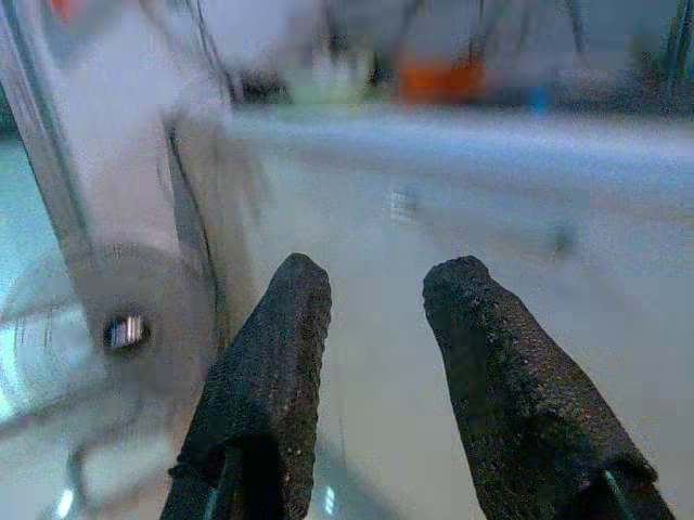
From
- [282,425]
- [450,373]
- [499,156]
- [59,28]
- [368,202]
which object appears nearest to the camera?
[282,425]

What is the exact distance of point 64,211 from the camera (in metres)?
1.08

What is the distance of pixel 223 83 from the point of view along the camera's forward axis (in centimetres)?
109.6

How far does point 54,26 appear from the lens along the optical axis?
0.88m

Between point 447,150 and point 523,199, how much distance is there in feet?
0.29

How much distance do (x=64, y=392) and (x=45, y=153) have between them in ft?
1.82

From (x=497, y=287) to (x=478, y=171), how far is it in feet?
1.11

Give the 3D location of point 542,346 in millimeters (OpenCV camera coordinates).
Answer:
(30, 13, 67)

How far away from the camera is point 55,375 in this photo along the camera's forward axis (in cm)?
95.9

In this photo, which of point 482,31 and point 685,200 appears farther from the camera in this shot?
point 482,31

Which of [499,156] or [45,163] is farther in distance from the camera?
[45,163]

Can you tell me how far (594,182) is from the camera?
0.32 metres

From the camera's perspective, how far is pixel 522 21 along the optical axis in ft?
2.77

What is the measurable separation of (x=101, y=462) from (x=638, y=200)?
1.16 meters

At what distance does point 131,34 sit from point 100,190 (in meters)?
0.35

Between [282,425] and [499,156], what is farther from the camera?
[499,156]

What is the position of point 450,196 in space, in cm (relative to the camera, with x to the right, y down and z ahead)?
(10.5, -6.2, 43.4)

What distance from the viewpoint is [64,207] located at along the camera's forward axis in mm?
1072

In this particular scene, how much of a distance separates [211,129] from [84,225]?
44.8 centimetres

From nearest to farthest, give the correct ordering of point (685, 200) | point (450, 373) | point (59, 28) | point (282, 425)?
point (282, 425) < point (450, 373) < point (685, 200) < point (59, 28)

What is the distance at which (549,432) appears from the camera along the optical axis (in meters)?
0.06

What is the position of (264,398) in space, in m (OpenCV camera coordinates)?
(-0.011, 0.019, 0.061)

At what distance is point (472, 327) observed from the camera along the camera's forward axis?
0.08 m
